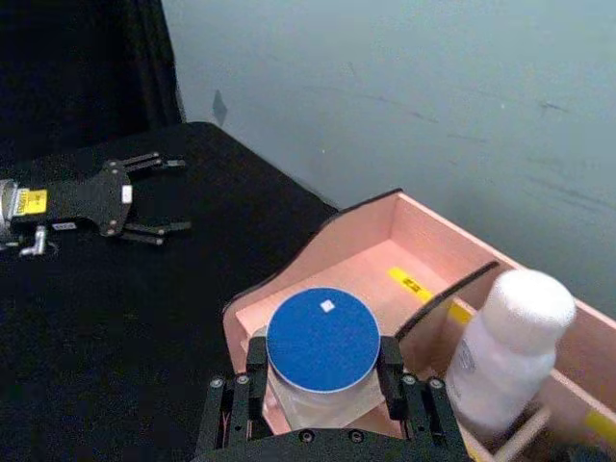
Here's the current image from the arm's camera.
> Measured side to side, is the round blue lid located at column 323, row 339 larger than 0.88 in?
yep
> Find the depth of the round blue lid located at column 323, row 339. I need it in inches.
Around 6.0 in.
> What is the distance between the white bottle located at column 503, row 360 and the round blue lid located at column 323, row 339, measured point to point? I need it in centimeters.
The distance is about 9.8 cm.
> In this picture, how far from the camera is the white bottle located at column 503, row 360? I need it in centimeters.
It's roughly 18.6 cm from the lens.
